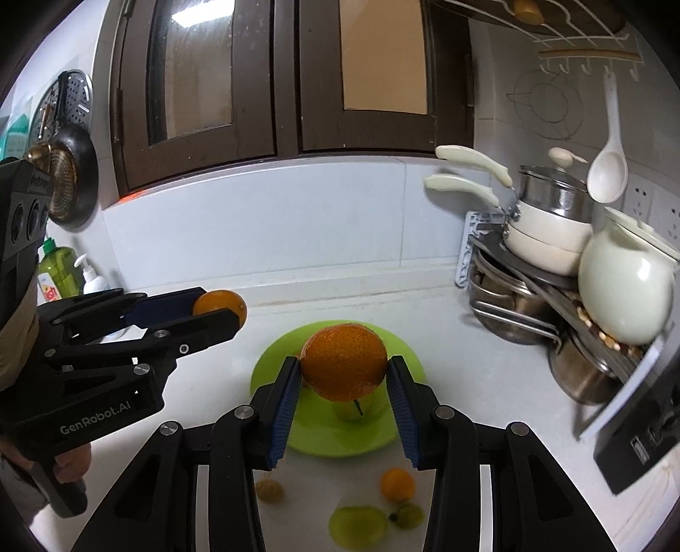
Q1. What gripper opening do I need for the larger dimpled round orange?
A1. 3.9 cm

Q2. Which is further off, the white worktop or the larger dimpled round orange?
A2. The white worktop

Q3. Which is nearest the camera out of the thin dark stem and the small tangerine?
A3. The small tangerine

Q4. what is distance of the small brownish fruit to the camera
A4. 18.8 cm

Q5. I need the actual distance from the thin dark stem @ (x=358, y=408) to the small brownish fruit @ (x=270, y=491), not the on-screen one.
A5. 12.9 cm

